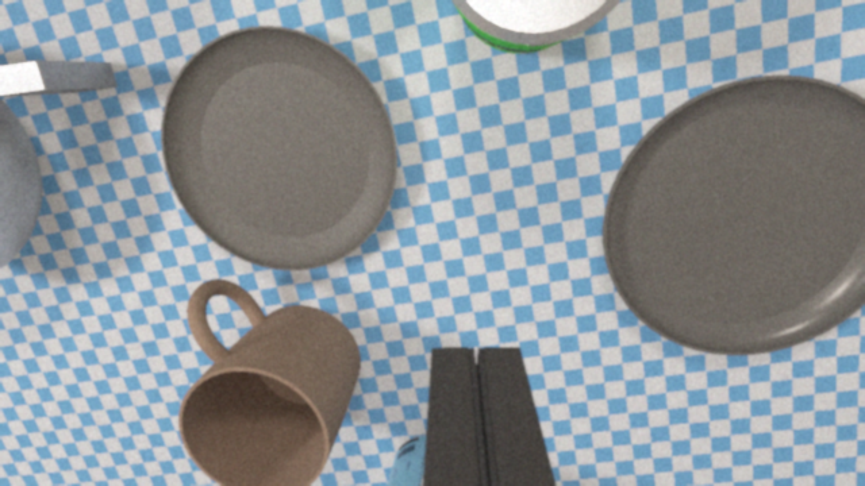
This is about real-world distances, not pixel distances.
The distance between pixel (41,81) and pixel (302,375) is 20cm.
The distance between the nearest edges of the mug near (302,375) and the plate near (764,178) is 17cm.
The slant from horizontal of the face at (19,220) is 83°.
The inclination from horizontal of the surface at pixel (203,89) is 21°.
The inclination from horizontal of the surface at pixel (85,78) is 90°.
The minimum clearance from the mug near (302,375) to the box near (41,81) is 12cm.
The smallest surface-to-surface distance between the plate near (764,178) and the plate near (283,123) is 12cm.
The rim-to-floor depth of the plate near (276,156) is 1cm.
